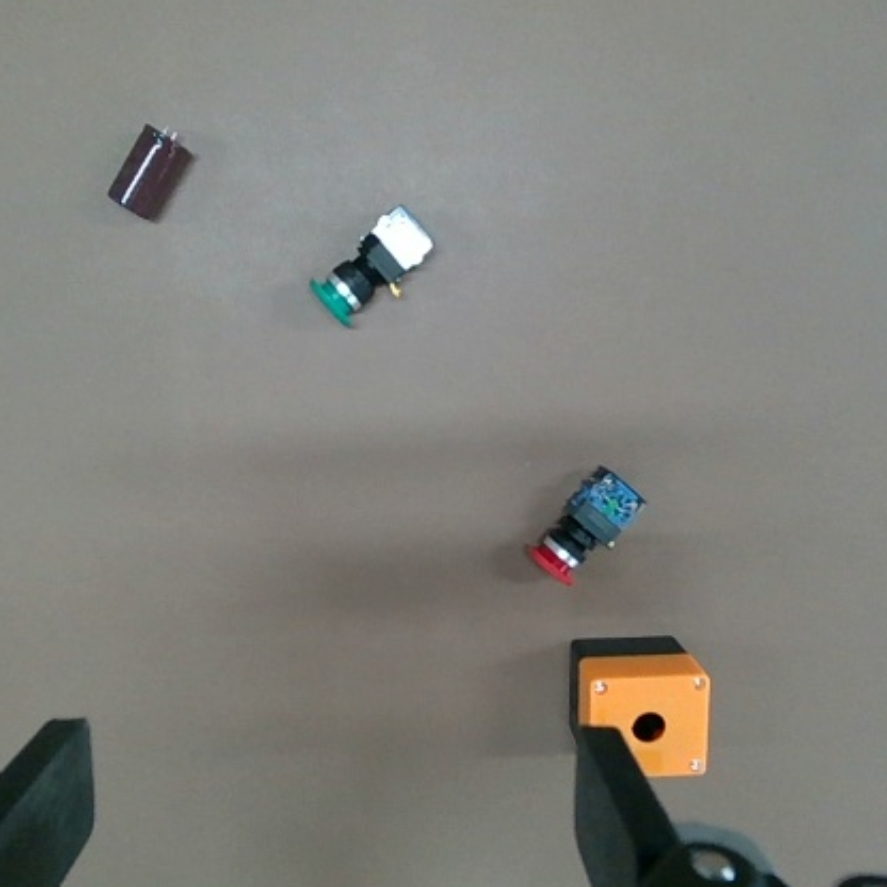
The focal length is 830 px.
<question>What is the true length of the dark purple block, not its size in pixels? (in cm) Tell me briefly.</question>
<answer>About 5.5 centimetres.</answer>
